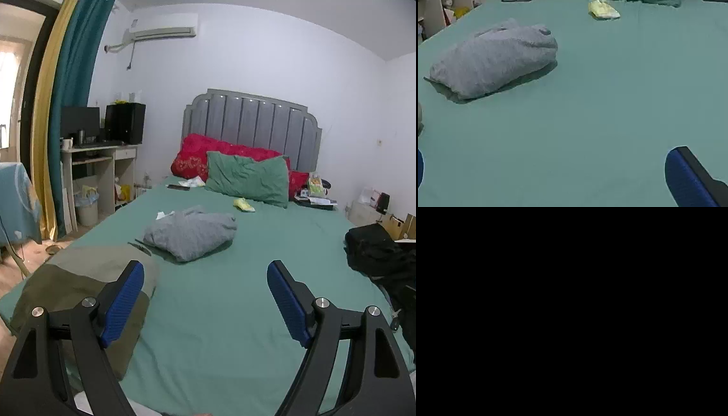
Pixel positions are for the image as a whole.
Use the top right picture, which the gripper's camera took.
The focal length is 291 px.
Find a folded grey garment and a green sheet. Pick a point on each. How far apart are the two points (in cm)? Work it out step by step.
Folded grey garment: at (495, 56), depth ≈ 66.0 cm
Green sheet: at (593, 131), depth ≈ 52.1 cm
Offset across the image ≈ 25.0 cm
Depth offset = 66.0 - 52.1 = 13.9 cm
Total distance = sqrt(offset across the image^2 + depth offset^2) = sqrt(25.0^2 + 13.9^2) = 28.6 cm
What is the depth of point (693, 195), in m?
0.082
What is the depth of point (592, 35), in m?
0.915
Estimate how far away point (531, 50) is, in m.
0.683
